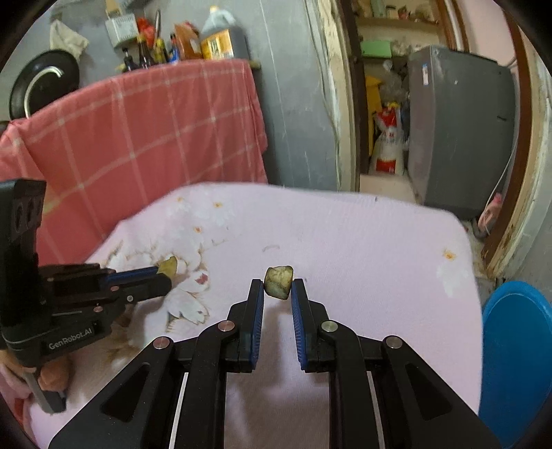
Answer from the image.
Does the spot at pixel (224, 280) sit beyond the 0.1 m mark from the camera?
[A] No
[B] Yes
B
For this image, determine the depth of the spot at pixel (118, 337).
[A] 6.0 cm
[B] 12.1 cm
B
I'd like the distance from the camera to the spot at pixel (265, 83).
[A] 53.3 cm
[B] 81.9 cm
A
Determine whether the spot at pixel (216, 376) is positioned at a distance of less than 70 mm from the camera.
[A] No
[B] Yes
B
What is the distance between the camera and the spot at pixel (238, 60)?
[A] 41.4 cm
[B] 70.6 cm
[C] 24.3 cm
A
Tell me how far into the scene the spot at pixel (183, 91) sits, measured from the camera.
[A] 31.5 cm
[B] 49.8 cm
A
